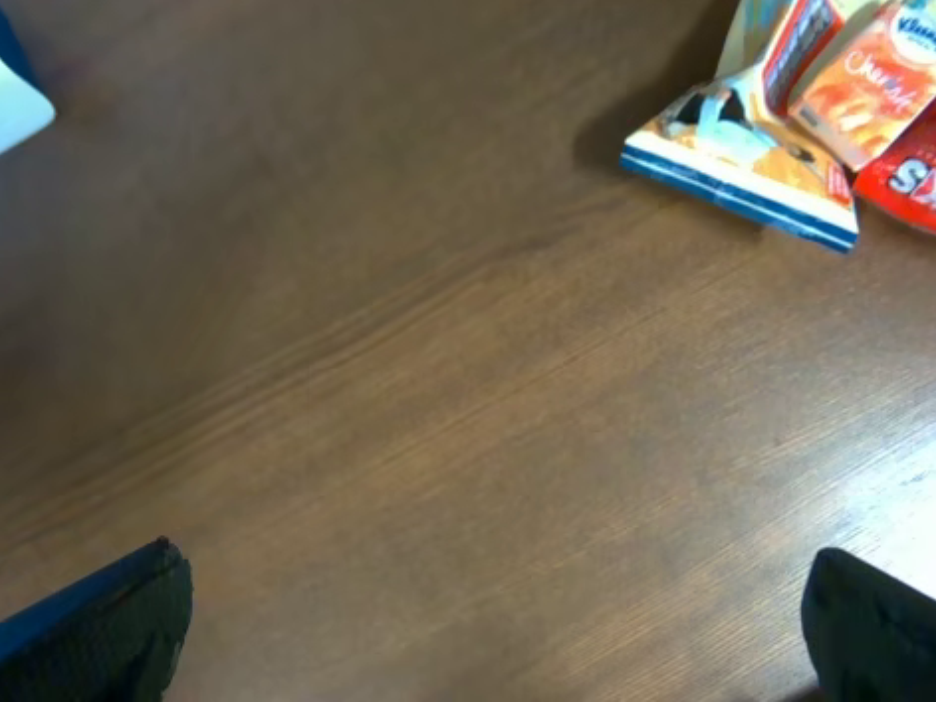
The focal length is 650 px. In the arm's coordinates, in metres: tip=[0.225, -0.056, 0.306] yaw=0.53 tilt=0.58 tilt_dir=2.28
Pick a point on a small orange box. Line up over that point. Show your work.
Small orange box: at (867, 96)
Going straight down, the gripper lands at: (553, 469)
Error right in the picture ≈ 0.173 m
Error up in the picture ≈ 0.205 m
Picture right, in the arm's axes = (cos(yaw), sin(yaw)) = (cos(0.53), sin(0.53)) = (0.863, 0.506)
Picture up, in the arm's axes = (-sin(yaw), cos(yaw)) = (-0.506, 0.863)
Move = error right * picture right + error up * picture up = 0.173 * (0.863, 0.506) + 0.205 * (-0.506, 0.863) = (0.046, 0.264) m
Target = tip + move = (0.225, -0.056) + (0.046, 0.264) = (0.271, 0.208) m
Length of the move = sqrt(0.046^2 + 0.264^2) = 0.268 m
Lined up before moving (within 0.02 m)? 0.268 >= 0.02, so no
